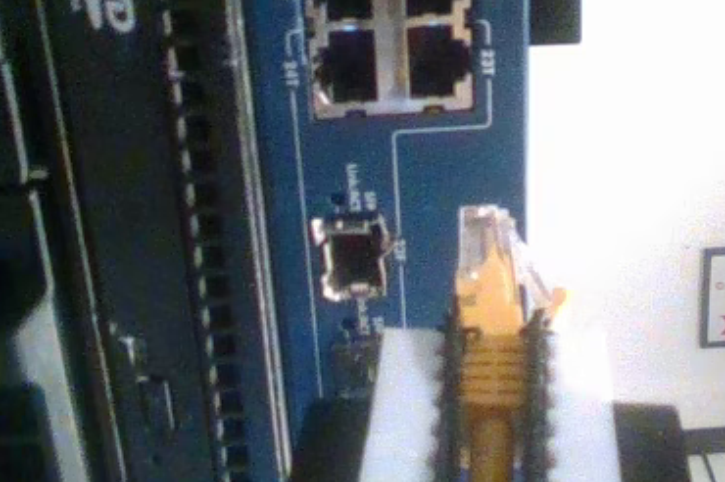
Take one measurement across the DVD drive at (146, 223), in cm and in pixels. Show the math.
Physical span ≈ 1.5 cm
Opposite edges: (82, 235), (182, 218)
Apparent span = sqrt((182 - 82)^2 + (235 - 218)^2) = 101 px
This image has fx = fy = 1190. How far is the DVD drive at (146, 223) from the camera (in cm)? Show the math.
Distance = focal length * physical span / apparent span = 1190 * 1.5 / 101 = 17.7 cm
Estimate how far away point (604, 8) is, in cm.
295.5
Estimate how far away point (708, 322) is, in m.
3.601
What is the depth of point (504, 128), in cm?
19.6
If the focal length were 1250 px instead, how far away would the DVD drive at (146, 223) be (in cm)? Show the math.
Distance = focal length * physical span / apparent span = 1250 * 1.5 / 101 = 18.6 cm
